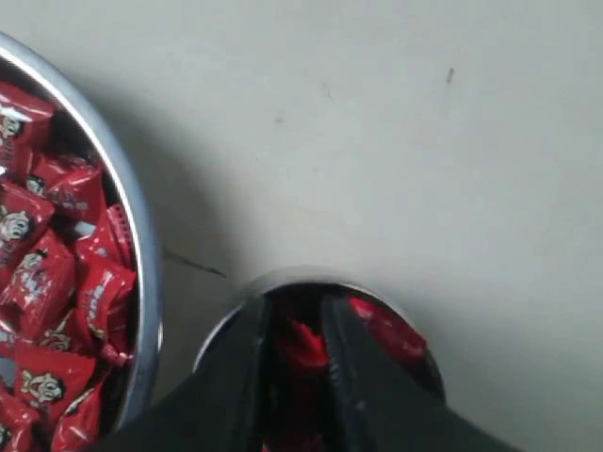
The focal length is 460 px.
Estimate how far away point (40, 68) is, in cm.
17.0
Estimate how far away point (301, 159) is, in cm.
20.8
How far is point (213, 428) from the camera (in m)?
0.063
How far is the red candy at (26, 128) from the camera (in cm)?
17.6
